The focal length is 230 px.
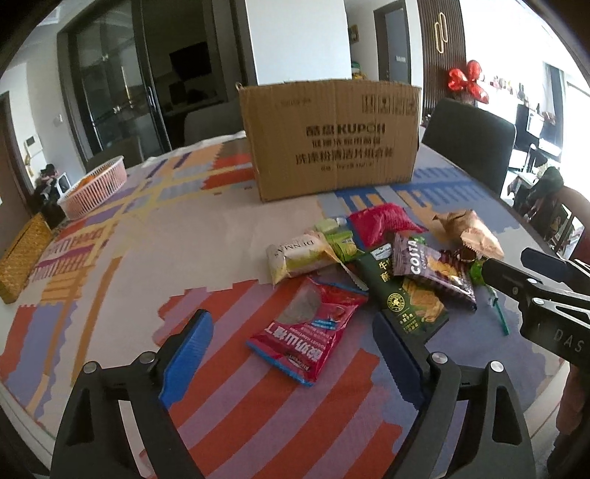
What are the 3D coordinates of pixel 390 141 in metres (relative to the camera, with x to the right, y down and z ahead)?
(0.128, -0.142, 0.251)

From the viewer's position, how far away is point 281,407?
12.1 centimetres

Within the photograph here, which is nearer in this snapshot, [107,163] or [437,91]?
[107,163]

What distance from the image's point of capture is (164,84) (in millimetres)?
2431

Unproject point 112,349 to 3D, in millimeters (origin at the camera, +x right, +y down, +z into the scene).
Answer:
(-175, 97, 153)

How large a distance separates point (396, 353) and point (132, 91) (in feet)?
6.407

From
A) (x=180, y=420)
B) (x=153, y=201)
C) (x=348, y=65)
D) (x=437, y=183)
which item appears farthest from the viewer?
(x=348, y=65)

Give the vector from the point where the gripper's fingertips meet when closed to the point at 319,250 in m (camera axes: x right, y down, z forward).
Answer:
(0.022, -0.035, 0.054)

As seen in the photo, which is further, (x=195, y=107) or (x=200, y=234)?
(x=195, y=107)

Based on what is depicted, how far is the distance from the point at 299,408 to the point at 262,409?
0.024 metres

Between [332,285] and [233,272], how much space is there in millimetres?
97

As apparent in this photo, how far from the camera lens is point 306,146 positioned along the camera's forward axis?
0.246 m

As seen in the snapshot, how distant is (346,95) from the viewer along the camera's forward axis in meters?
0.206

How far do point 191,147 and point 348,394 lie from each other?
74.8cm

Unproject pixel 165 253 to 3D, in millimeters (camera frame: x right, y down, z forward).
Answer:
(-156, 4, 247)

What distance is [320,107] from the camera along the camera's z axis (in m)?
0.215

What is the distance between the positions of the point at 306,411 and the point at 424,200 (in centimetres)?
28.8

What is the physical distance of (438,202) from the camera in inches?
10.43

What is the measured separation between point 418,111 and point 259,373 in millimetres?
338

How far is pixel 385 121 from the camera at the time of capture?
231 mm

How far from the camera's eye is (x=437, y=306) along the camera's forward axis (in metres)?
0.143

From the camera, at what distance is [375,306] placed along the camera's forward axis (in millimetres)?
168

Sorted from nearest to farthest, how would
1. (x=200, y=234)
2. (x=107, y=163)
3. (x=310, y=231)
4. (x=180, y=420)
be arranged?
(x=180, y=420), (x=310, y=231), (x=200, y=234), (x=107, y=163)

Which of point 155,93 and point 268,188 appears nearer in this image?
point 268,188

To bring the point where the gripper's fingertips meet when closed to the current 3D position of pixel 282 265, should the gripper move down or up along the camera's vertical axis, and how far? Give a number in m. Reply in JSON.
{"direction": "up", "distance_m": 0.023}

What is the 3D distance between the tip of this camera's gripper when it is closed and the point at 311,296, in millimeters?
40

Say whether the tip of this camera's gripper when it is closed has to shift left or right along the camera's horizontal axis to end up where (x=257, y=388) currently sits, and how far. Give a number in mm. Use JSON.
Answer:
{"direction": "left", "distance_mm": 23}
